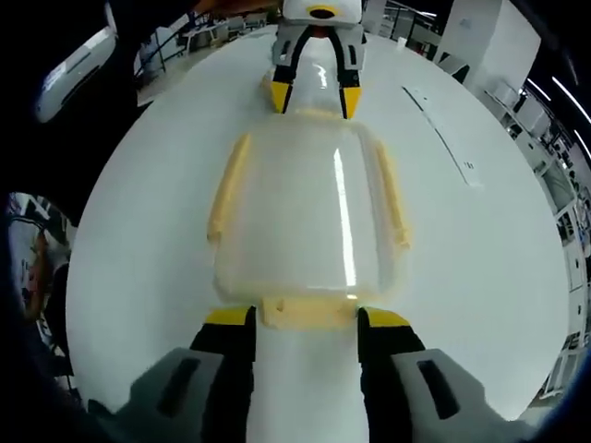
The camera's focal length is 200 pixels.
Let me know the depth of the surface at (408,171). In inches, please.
7.6 in or so.
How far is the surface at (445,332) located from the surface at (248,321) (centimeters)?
roughly 16.0 cm
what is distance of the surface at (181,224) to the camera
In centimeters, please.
It's roughly 15.0 cm from the lens.
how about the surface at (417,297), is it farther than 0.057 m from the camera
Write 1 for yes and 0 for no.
1
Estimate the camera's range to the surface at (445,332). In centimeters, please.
Somewhere near 11.8 cm.
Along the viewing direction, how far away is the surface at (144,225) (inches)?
Estimated at 5.8 in.
